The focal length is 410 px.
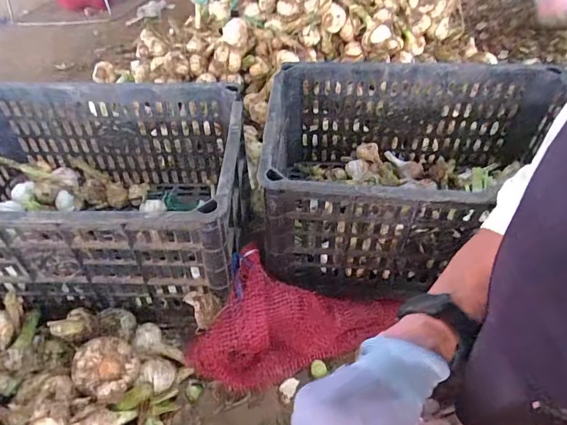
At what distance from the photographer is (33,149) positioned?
2.283 feet

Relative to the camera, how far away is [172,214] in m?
0.425

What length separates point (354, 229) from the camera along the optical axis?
519 millimetres

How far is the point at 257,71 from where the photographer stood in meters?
0.908

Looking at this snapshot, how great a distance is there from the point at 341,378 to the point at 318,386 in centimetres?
1.9

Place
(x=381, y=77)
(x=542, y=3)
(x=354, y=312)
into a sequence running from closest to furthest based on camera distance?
(x=354, y=312)
(x=381, y=77)
(x=542, y=3)

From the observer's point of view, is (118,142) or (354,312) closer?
(354,312)

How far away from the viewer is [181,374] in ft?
1.718

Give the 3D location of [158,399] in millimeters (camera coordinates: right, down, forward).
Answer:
(-146, 219, 479)

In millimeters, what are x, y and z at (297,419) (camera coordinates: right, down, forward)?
(9, 140, 280)

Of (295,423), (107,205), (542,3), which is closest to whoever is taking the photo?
(295,423)

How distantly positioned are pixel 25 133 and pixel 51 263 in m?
0.297

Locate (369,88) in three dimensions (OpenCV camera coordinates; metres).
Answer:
(0.141, -0.204, 0.671)

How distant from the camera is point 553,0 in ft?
3.747

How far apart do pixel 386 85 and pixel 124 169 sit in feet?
1.567

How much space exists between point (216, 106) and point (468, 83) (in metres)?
0.402

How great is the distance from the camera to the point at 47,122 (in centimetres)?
66.4

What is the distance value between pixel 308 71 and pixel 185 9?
116.2cm

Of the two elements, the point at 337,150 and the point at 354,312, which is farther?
the point at 337,150

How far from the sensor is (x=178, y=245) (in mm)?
467

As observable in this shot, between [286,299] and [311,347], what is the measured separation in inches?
2.75

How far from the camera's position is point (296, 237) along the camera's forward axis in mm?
537
